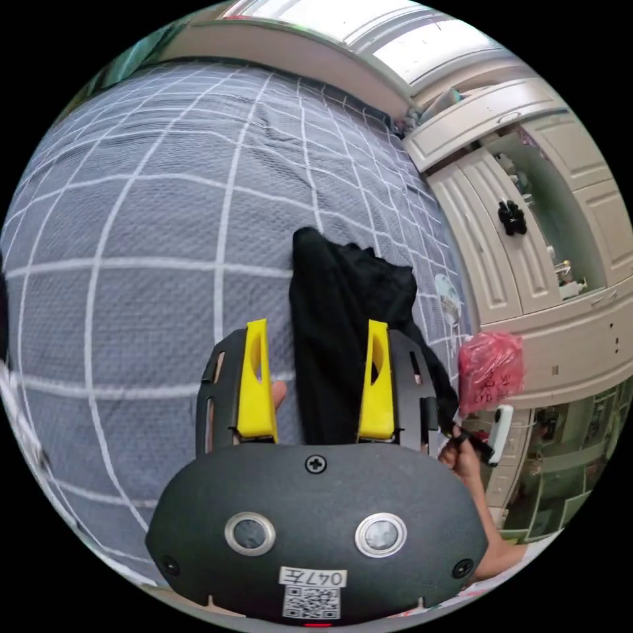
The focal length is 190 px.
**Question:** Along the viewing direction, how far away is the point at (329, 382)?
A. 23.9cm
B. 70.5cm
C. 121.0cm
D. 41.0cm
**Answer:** A. 23.9cm

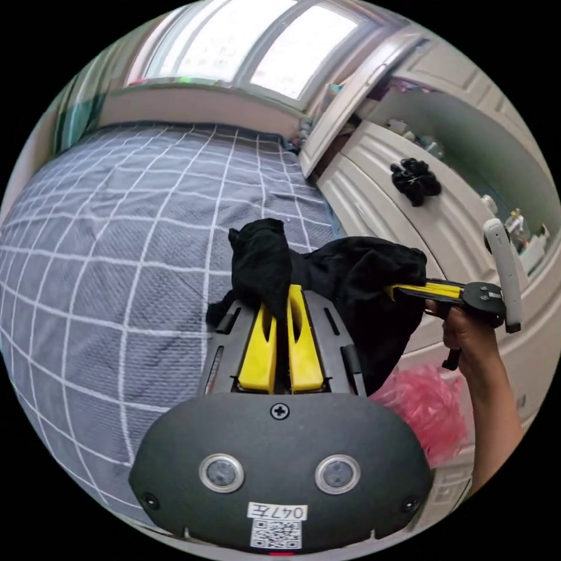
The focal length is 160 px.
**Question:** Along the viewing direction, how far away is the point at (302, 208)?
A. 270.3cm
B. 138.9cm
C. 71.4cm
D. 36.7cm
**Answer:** C. 71.4cm

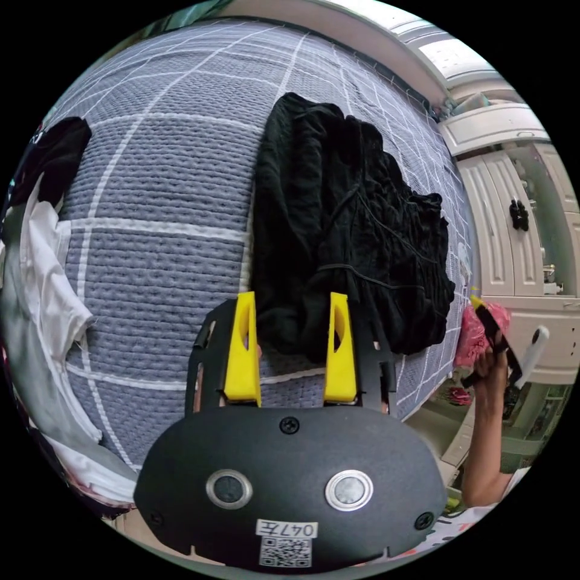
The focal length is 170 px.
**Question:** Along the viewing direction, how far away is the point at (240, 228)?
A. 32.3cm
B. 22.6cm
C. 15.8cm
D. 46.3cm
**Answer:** C. 15.8cm

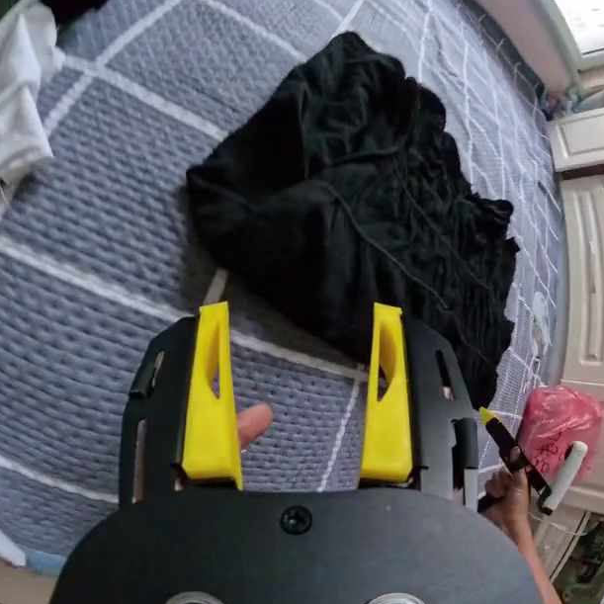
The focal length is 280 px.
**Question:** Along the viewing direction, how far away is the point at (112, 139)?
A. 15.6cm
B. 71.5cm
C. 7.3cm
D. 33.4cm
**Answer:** A. 15.6cm

